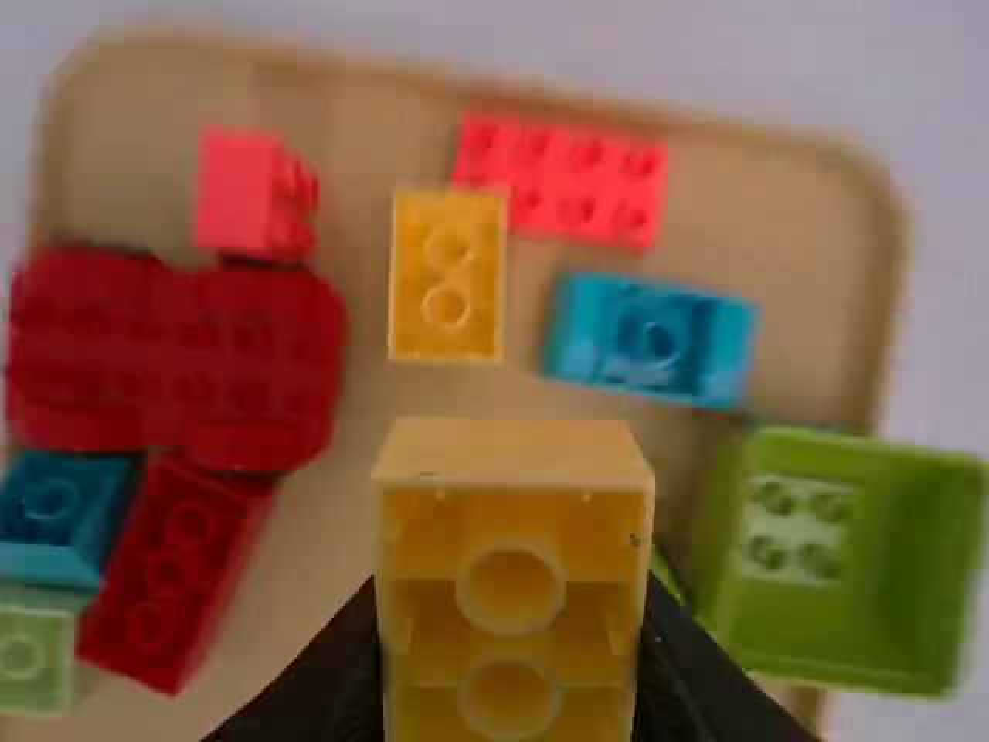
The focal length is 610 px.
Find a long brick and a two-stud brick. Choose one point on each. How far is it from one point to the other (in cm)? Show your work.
Long brick: at (564, 178), depth: about 18.4 cm
Two-stud brick: at (448, 279), depth: about 17.3 cm
Gap across the image: about 4.7 cm
Depth gap = 18.4 - 17.3 = 1.1 cm
Distance = sqrt(gap across the image^2 + depth gap^2) = sqrt(4.7^2 + 1.1^2) = 4.8 cm
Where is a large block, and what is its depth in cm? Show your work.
Location: (513, 459)
Edge pixels: (376, 578), (646, 578)
Span in pixels = 646 - 376 = 270 px
True span: about 3.3 cm
Distance from the camera = focal length * true span / span in pixels = 610 * 3.3 / 270 = 7.5 cm
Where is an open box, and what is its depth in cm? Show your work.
Location: (842, 557)
Edge pixels: (816, 687), (856, 438)
Span in pixels = sqrt((856 - 816)^2 + (687 - 438)^2) = 252 px
True span: about 6.6 cm
Distance from the camera = focal length * true span / span in pixels = 610 * 6.6 / 252 = 16.0 cm
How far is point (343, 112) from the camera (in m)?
0.192
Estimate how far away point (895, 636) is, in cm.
16.6
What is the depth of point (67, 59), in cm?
19.2
